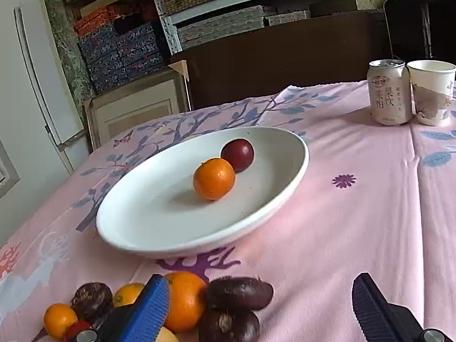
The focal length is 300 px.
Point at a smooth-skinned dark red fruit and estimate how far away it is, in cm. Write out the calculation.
Position in the image: (237, 155)
Endpoints: (228, 142), (250, 165)
Apparent size = sqrt((250 - 228)^2 + (165 - 142)^2) = 32 px
True size: about 3.8 cm
Distance = focal length * true size / apparent size = 300 * 3.8 / 32 = 35.6 cm
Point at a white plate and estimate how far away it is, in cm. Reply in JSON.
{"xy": [146, 229], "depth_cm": 31.3}
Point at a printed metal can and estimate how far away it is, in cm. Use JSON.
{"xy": [389, 93], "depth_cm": 36.3}
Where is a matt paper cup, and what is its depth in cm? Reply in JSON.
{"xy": [431, 93], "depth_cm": 33.0}
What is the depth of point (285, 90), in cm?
61.6
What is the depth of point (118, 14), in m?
1.244
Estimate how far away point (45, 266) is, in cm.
31.0
